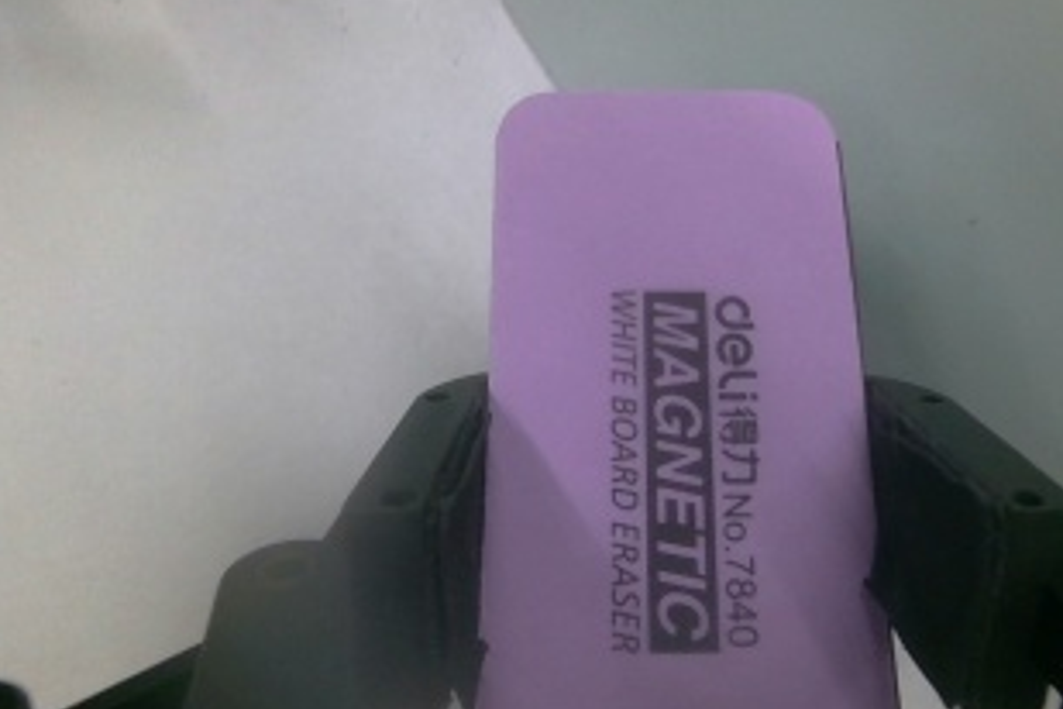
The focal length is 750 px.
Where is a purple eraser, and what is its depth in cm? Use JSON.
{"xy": [686, 669], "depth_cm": 8.3}
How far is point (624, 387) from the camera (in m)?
0.091
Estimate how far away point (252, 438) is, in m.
0.159
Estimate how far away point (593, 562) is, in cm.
8.6
